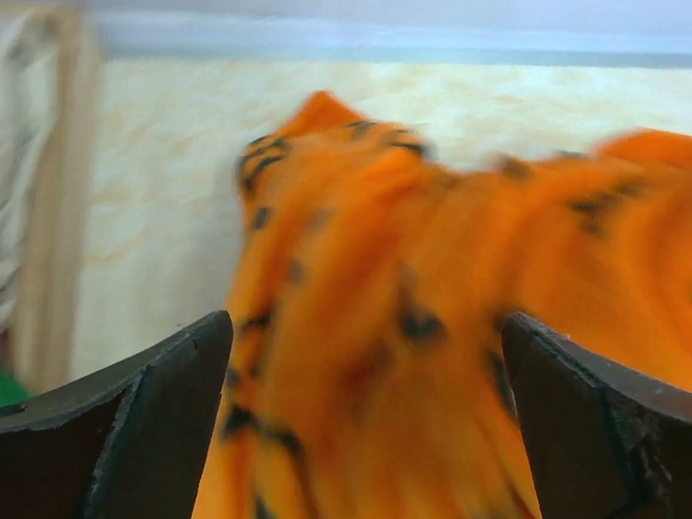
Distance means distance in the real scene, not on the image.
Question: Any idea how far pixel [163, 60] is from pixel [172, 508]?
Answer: 41.1 cm

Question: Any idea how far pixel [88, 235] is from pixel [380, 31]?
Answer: 32.0 cm

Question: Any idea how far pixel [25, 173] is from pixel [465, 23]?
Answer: 40.1 cm

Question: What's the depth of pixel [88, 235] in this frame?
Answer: 36.7 cm

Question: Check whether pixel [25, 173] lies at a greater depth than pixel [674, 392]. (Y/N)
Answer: Y

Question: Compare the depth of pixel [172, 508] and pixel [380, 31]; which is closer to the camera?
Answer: pixel [172, 508]

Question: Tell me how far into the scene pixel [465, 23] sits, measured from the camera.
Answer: 45.6 cm

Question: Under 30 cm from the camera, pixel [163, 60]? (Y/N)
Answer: N

